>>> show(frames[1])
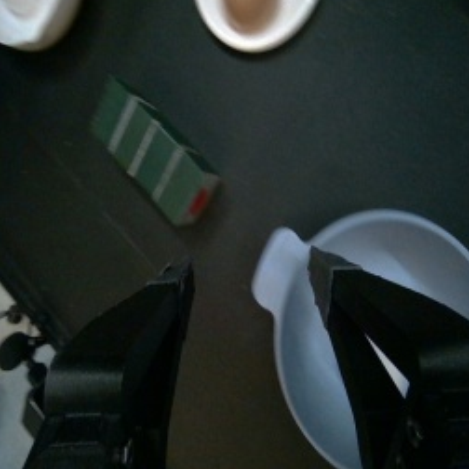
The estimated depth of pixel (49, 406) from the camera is 0.071 m.
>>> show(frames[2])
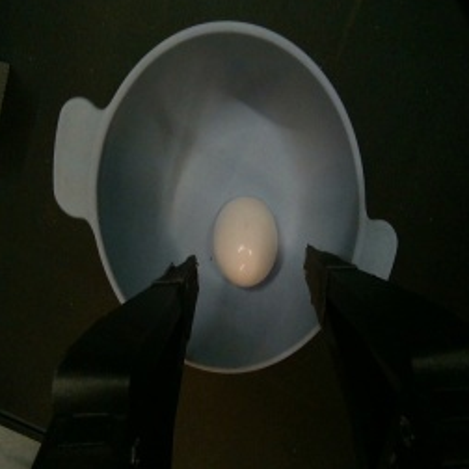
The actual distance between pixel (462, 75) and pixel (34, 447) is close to 0.342 m.
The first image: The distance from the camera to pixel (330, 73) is 0.211 m.
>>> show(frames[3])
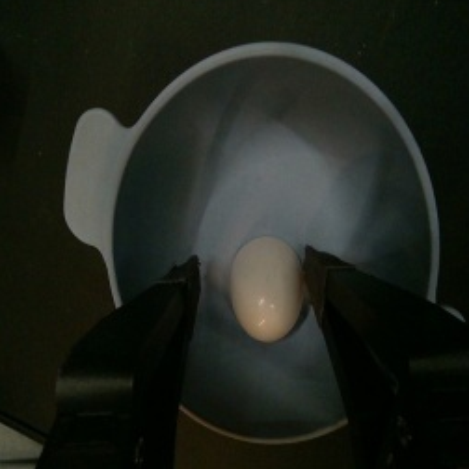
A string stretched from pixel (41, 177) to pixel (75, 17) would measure 0.067 m.
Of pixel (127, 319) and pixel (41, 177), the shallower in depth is pixel (127, 319).
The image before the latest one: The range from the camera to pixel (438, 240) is 0.173 m.
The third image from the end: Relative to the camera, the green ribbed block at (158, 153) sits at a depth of 0.215 m.
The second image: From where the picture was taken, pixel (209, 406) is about 0.207 m away.
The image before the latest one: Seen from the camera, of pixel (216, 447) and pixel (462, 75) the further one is pixel (216, 447).
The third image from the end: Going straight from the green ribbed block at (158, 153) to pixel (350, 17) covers 0.157 m.
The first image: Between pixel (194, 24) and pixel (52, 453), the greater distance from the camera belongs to pixel (194, 24).
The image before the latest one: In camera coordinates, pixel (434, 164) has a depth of 0.164 m.
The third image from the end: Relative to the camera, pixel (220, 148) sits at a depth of 0.236 m.
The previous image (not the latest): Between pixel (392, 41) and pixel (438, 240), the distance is 0.091 m.
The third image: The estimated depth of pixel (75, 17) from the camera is 0.141 m.
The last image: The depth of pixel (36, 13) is 0.143 m.
